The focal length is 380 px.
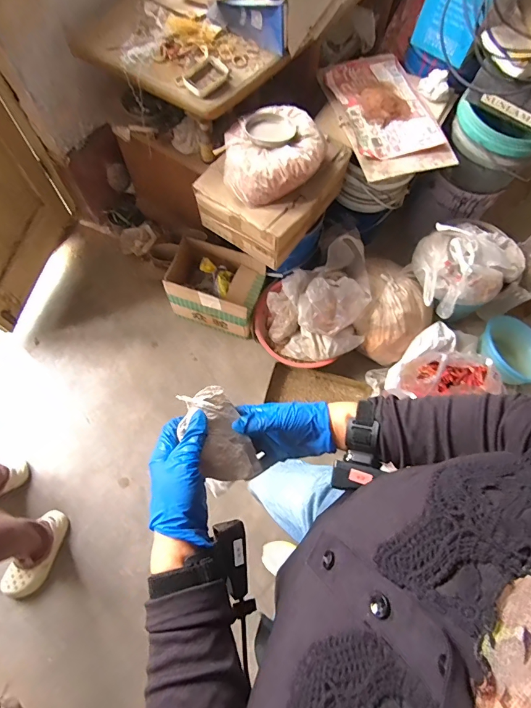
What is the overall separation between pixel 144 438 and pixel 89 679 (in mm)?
769

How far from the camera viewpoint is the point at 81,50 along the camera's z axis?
3.764 feet

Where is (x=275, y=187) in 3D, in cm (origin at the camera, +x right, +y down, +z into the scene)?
(2.8, -45.9, 105.1)

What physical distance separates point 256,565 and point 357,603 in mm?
1210

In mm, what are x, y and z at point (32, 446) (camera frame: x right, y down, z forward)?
(-884, 352, 1446)

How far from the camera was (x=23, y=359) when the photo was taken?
160.2cm

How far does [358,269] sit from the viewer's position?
4.634 feet

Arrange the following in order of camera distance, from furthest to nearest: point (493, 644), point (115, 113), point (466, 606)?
point (115, 113)
point (466, 606)
point (493, 644)

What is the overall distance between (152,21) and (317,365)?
1234mm

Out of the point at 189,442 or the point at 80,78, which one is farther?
the point at 80,78

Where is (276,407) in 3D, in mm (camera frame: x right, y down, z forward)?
(14, 65, 466)

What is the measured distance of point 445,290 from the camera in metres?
1.351

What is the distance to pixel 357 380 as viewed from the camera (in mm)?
1538

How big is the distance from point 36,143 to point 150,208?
0.468 metres

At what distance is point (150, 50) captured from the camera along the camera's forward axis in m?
1.105

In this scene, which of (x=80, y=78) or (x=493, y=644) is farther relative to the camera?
(x=80, y=78)

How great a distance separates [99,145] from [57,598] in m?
1.710

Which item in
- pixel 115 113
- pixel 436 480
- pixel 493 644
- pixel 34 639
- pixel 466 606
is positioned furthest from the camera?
pixel 115 113

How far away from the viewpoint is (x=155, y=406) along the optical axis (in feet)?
4.985

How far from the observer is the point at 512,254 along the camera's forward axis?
4.575 feet

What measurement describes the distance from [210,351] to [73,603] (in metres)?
1.008

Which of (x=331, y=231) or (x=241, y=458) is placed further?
(x=331, y=231)

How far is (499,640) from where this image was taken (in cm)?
16.0
